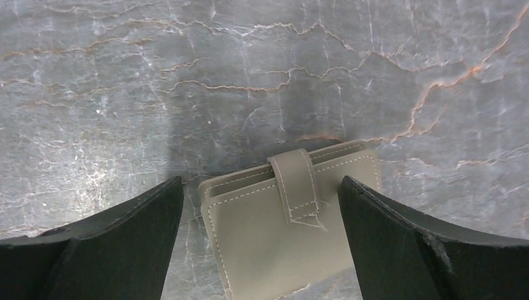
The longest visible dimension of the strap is 3.6 centimeters.
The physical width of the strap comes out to 2.0 centimeters.
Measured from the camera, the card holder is 14.1 centimeters away.
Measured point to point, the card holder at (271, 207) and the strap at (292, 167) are 2.4 centimeters apart.
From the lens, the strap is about 14.2 centimeters away.
